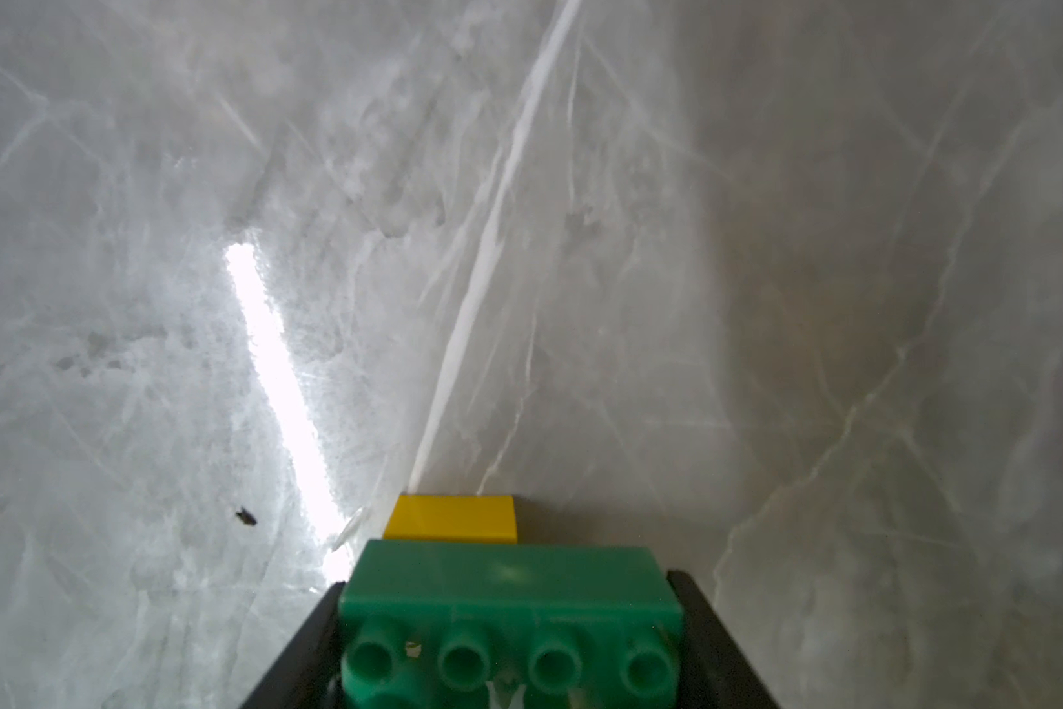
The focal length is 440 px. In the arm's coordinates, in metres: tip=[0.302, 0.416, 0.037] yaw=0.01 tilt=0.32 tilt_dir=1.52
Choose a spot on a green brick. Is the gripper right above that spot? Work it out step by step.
Green brick: pixel (511, 600)
Spot straight below the gripper: (482, 608)
Offset right in the picture ≈ 0.004 m
Offset up in the picture ≈ 0.013 m
Picture right, in the arm's axes = (cos(yaw), sin(yaw)) = (cos(0.01), sin(0.01)) = (1.000, 0.010)
Picture up, in the arm's axes = (-sin(yaw), cos(yaw)) = (-0.010, 1.000)
Move = offset right * picture right + offset up * picture up = 0.004 * (1.000, 0.010) + 0.013 * (-0.010, 1.000) = (0.004, 0.013) m
New position = tip + move = (0.302, 0.416) + (0.004, 0.013) = (0.306, 0.429) m
Distance to move = sqrt(0.004^2 + 0.013^2) = 0.014 m
Lined up (within 0.02 m)? 0.014 < 0.02, so yes
